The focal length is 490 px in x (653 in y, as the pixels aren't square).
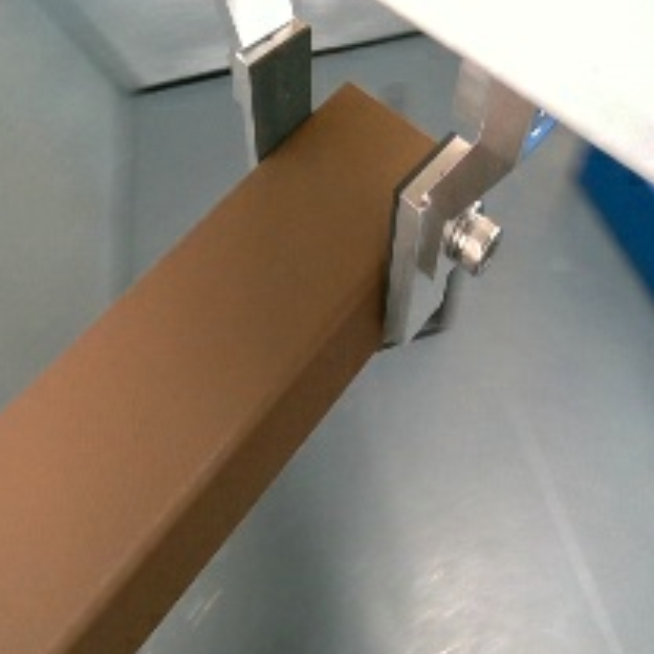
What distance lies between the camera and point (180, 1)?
49.1 centimetres

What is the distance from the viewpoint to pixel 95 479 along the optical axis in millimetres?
101

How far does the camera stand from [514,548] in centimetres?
27.5

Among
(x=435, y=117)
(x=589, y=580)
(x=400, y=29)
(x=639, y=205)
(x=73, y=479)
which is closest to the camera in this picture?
(x=73, y=479)

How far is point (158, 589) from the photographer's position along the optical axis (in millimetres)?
105

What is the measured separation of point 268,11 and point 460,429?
23.5 centimetres

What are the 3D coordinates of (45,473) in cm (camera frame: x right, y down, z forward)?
(-6.0, 2.3, 10.2)

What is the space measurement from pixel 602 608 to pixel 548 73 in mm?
267

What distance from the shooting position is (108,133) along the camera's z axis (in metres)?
0.44

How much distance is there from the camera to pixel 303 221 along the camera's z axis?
0.13 m

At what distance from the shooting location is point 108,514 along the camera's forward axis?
0.322 feet

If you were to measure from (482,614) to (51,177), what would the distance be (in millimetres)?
369

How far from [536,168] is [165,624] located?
0.38m

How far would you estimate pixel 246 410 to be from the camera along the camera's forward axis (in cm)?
10.8

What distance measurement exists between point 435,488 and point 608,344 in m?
0.15

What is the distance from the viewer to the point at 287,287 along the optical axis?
0.396ft

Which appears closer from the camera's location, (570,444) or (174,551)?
(174,551)

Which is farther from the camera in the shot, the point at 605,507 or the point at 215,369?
the point at 605,507

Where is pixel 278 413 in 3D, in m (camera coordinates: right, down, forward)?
(-0.011, 0.015, 0.114)

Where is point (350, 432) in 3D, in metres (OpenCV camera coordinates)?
(0.015, 0.050, 0.313)

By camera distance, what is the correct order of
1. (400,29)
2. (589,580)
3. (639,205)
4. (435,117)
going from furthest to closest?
(400,29) → (435,117) → (639,205) → (589,580)

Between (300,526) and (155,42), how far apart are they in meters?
0.40

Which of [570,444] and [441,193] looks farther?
[570,444]
